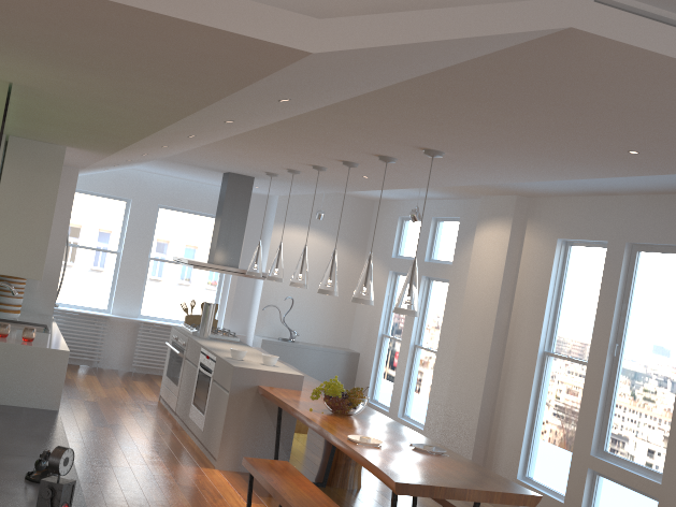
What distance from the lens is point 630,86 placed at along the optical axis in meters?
3.26

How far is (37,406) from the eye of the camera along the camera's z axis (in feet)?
22.7

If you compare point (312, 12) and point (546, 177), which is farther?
point (546, 177)

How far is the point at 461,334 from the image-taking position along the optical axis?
9.42 metres

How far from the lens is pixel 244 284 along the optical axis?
41.1 feet

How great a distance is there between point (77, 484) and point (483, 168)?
3049mm

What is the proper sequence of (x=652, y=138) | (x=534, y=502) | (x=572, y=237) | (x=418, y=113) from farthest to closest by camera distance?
(x=572, y=237)
(x=534, y=502)
(x=418, y=113)
(x=652, y=138)

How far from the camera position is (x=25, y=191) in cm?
682

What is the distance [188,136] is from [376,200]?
21.9 ft

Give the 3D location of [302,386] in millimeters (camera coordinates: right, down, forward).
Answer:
(-289, 1085, 7807)

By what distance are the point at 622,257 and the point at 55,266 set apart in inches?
210

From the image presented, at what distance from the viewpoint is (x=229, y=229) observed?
32.2 feet

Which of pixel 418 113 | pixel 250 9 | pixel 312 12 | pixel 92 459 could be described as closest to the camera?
pixel 250 9

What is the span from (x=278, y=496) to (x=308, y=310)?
6818 millimetres

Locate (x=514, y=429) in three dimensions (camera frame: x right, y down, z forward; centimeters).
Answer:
(157, 156, 846)

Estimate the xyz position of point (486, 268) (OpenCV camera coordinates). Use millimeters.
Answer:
(1432, 139, 9177)

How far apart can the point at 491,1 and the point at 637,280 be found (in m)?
5.01

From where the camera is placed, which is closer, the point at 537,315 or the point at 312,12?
the point at 312,12

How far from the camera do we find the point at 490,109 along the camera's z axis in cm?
409

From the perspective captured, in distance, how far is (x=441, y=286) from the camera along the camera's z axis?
34.7 ft

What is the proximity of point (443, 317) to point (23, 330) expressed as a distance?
173 inches

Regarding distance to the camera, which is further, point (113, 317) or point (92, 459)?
point (113, 317)

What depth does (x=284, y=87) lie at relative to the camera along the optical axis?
11.0 ft
